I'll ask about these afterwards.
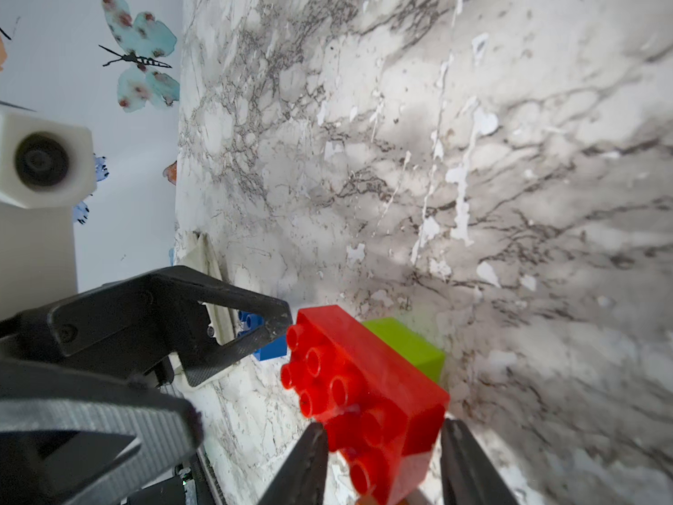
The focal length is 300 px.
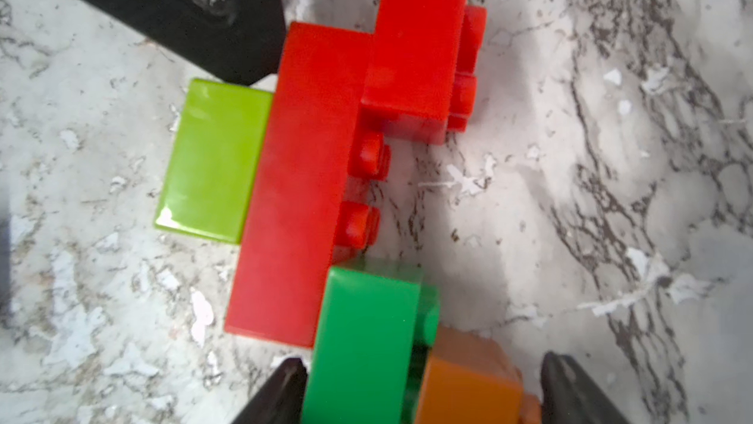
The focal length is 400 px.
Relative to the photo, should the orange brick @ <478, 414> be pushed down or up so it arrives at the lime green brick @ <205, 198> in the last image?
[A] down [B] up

[B]

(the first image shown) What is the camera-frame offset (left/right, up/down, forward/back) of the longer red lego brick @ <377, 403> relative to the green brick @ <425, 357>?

Left 1.7 centimeters; down 0.5 centimeters; back 2.7 centimeters.

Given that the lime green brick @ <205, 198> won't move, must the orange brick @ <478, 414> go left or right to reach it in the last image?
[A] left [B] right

[A]

